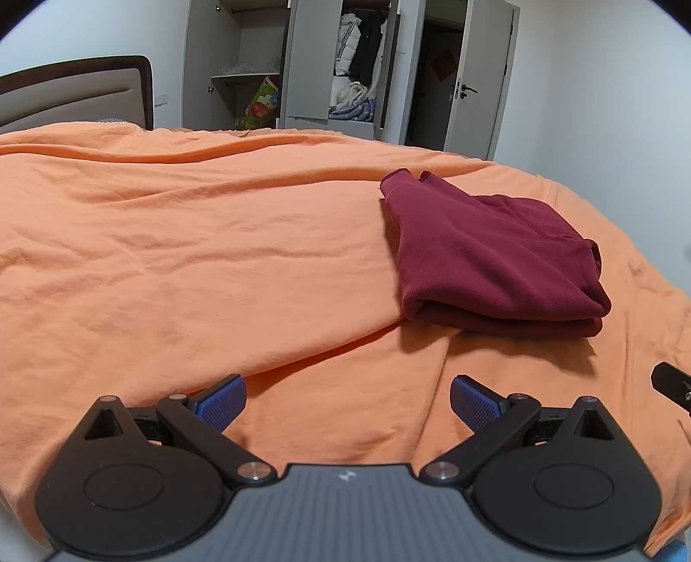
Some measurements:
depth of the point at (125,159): 17.0 inches
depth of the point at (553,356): 9.3 inches
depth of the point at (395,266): 12.0 inches
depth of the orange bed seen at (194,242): 12.1 inches
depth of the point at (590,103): 59.5 inches
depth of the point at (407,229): 10.7 inches
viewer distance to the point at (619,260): 16.2 inches
